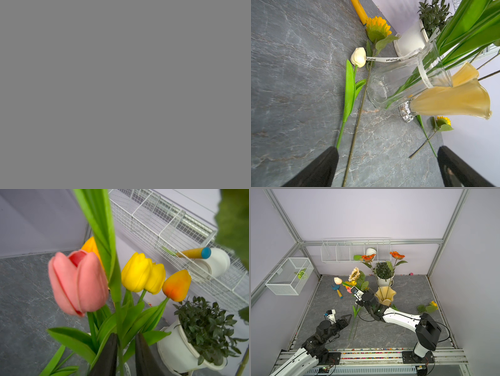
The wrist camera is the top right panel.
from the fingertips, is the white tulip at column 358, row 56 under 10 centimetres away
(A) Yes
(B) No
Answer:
B
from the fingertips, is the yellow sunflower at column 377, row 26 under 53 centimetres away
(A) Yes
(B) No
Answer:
A
